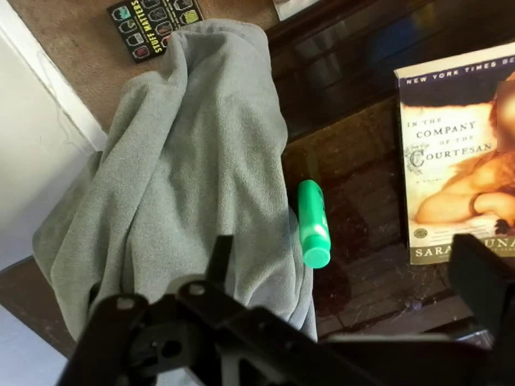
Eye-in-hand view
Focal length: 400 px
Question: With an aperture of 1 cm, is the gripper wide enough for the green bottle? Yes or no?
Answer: no

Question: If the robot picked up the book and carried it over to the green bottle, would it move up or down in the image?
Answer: down

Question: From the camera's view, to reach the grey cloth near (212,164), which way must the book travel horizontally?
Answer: left

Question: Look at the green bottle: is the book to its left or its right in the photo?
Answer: right

